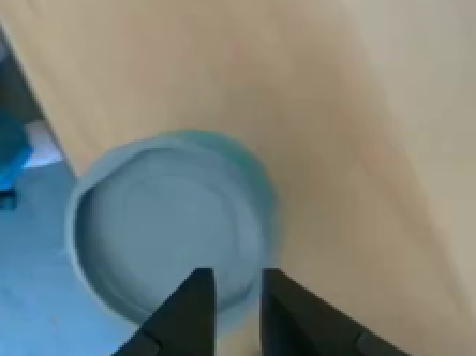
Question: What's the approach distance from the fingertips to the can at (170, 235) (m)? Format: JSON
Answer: {"result_m": 0.029}

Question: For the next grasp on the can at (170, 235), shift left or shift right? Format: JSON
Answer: {"result": "left"}

